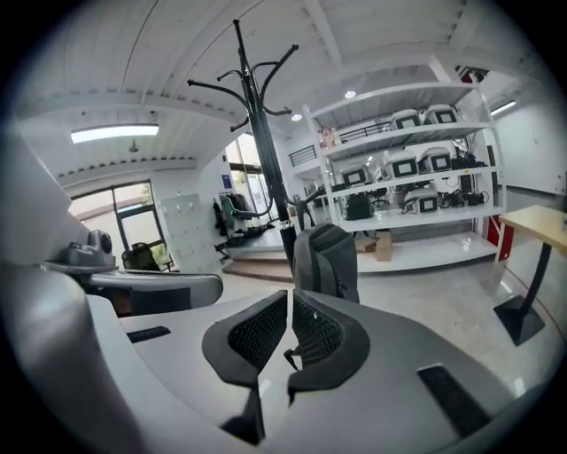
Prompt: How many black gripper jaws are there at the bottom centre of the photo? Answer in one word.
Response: Two

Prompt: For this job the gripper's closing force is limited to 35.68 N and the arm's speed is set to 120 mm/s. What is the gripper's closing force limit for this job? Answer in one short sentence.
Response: The closing force limit is 35.68 N.

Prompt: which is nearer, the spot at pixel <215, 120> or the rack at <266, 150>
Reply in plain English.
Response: It's the rack at <266, 150>.

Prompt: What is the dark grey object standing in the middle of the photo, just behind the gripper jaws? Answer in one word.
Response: Backpack

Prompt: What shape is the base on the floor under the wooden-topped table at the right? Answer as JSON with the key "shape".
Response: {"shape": "square"}

